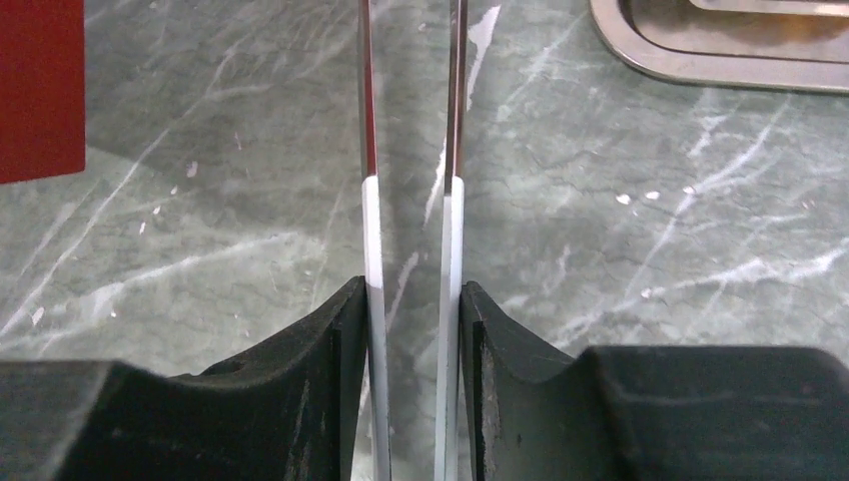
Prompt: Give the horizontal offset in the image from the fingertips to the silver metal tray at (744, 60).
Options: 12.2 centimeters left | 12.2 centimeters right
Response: 12.2 centimeters right

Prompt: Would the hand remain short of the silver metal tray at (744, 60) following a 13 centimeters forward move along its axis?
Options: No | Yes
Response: No

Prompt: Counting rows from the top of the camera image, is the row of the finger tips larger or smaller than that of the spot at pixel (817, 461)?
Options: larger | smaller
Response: smaller

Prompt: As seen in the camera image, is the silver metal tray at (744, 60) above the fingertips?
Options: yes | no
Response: yes

